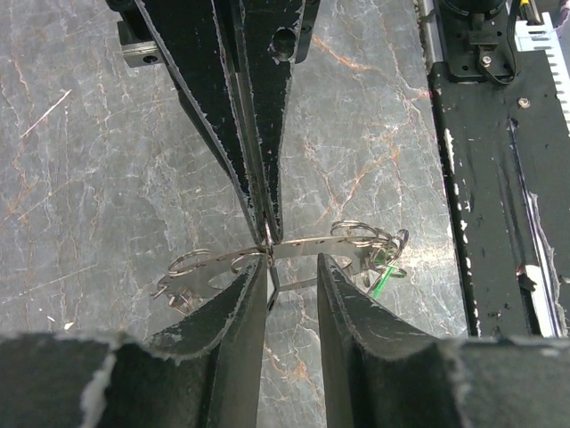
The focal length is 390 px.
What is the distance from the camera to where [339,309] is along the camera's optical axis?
91 millimetres

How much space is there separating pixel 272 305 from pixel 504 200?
222 mm

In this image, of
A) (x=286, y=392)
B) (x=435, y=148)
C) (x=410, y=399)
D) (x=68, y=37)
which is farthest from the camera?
(x=68, y=37)

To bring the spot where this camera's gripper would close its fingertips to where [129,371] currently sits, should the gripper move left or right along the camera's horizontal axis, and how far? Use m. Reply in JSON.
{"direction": "left", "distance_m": 0.016}

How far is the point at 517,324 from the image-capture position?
300mm

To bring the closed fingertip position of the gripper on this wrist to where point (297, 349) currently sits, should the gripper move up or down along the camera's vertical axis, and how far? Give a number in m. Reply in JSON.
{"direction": "down", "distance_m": 0.090}

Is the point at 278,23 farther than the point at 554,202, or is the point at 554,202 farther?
the point at 554,202

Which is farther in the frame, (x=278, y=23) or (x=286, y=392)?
(x=286, y=392)

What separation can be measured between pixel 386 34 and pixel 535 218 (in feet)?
0.77

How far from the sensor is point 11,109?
1.324ft

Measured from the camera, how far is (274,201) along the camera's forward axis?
5.80 inches

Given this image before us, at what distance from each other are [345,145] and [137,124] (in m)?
0.21

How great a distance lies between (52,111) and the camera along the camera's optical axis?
1.310 feet

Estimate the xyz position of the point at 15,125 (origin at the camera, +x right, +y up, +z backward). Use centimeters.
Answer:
(-27.4, 9.0, -39.7)

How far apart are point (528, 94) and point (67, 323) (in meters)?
0.47

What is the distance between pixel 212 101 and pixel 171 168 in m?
0.26

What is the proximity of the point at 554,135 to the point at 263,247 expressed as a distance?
1.083 ft

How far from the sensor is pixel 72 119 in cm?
39.4

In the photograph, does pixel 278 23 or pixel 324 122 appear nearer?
pixel 278 23

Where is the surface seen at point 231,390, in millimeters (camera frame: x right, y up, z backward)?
(-9, -31, -68)

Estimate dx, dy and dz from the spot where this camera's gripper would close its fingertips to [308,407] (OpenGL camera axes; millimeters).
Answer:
(16, -129, -144)

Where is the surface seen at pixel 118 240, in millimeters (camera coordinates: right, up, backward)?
(-149, -24, -348)

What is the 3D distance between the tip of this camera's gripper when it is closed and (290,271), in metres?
0.18

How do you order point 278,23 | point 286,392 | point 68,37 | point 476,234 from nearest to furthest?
point 278,23 < point 286,392 < point 476,234 < point 68,37

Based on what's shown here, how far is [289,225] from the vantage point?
341mm

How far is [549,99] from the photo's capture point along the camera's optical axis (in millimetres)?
360

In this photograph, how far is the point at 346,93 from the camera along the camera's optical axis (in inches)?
14.99
